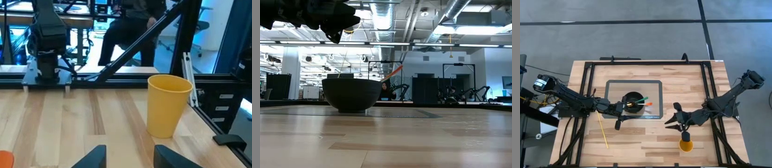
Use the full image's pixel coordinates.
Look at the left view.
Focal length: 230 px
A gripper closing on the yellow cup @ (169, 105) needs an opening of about 0.07 metres.
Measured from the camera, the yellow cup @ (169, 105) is 0.40 metres away.
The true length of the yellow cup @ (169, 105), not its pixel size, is 0.12 metres.
